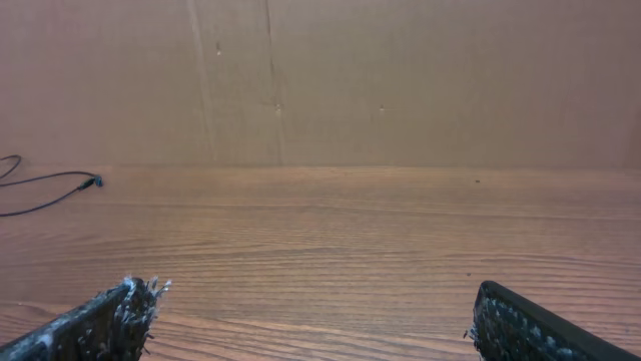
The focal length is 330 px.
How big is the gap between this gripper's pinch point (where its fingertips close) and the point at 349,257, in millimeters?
305

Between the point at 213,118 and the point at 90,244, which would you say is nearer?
the point at 90,244

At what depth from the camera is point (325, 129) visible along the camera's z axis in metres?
0.616

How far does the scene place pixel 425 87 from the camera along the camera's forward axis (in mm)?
559

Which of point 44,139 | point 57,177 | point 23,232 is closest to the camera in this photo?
point 23,232

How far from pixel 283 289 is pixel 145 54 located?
0.521 metres

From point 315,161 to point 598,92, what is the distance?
487mm

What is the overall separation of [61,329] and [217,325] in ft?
0.906

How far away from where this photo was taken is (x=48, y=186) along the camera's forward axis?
63.6 cm

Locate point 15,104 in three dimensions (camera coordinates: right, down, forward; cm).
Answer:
(-65.2, -16.0, 69.5)

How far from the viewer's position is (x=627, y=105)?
0.523 metres

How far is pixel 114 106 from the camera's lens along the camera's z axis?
0.661 m

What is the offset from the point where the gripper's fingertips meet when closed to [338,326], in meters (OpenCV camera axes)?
(0.020, 0.104, 0.210)

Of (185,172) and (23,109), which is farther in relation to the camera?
(23,109)

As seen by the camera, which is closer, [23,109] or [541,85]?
[541,85]

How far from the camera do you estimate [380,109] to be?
1.922 feet

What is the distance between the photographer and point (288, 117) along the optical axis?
2.025ft

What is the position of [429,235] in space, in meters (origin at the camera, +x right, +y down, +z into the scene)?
(0.145, 0.073, 0.422)

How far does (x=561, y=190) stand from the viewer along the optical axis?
507 mm

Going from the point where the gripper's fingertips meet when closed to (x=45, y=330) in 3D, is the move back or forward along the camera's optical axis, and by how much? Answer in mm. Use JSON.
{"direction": "back", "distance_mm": 31}

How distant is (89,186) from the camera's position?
24.60 inches

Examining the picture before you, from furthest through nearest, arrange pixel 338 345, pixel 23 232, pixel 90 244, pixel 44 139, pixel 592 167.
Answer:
pixel 44 139 → pixel 592 167 → pixel 23 232 → pixel 90 244 → pixel 338 345

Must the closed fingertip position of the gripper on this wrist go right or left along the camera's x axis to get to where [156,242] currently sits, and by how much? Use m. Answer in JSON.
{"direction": "left", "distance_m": 0.220}

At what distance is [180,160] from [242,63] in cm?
25.3

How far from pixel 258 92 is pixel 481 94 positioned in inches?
15.45

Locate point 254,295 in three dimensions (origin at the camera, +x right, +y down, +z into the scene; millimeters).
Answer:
(-67, 123, 345)

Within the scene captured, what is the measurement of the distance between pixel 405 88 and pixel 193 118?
0.409 meters
